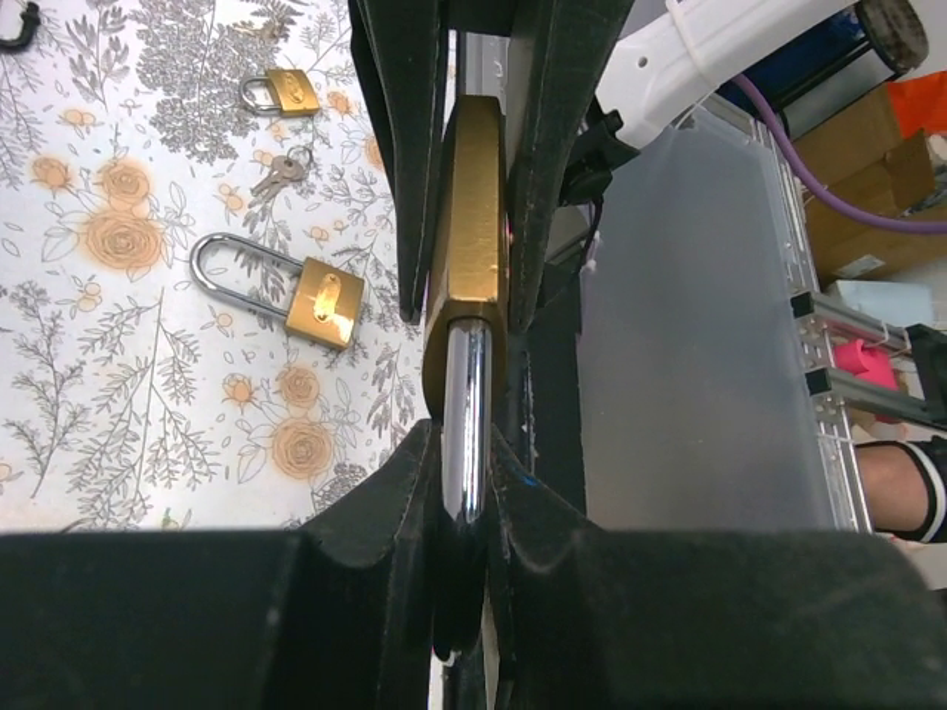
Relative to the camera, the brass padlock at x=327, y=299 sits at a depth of 40.3 cm.
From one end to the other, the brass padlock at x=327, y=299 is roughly 11.3 cm.
